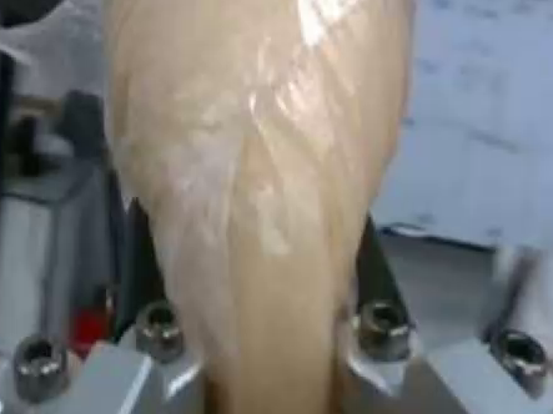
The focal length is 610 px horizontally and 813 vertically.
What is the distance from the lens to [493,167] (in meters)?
2.942

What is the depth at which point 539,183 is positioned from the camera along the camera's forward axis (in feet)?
9.812

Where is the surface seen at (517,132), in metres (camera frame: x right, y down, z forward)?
(1.075, -0.256, 2.949)

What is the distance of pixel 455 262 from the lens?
3.091m

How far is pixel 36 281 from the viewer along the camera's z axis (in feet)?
5.827

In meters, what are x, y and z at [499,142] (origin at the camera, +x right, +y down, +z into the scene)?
(0.996, -0.222, 2.937)

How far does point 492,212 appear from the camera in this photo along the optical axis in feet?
9.696

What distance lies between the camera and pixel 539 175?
2.987 m

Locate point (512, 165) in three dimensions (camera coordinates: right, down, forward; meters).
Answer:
(1.056, -0.146, 2.958)

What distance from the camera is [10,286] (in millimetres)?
1756

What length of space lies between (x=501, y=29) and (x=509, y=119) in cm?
30.6

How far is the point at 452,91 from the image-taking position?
113.01 inches

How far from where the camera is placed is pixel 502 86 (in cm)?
291.3
